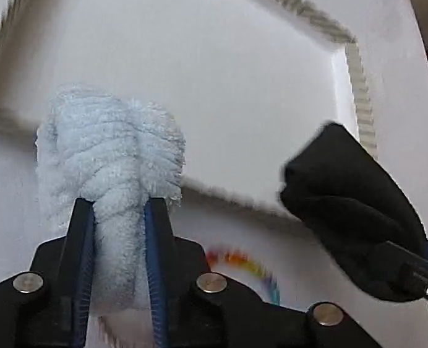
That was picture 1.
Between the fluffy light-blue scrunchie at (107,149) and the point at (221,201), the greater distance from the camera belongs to the point at (221,201).
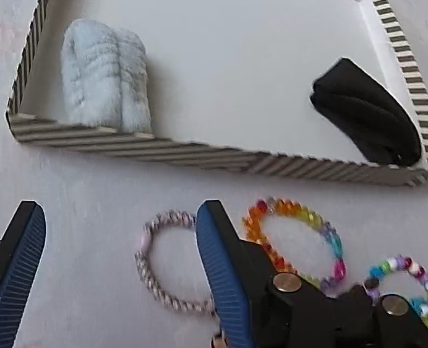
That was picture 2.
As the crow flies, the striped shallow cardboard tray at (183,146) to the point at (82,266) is 0.089 meters.
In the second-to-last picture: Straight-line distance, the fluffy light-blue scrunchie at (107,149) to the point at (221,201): 0.137 meters.
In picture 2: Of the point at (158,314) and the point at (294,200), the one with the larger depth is the point at (294,200).
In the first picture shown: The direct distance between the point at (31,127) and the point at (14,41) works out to 0.069 meters.
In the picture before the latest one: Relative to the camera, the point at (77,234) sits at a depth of 0.097 meters.
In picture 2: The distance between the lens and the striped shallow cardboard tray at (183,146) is 0.213 meters.
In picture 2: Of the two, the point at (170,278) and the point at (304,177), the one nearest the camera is the point at (170,278).
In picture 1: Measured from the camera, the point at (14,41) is 0.199 meters away.
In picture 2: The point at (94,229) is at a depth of 0.211 meters.
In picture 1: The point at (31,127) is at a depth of 0.175 meters.
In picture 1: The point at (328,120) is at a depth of 0.375 meters.
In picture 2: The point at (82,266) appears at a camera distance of 0.201 meters.
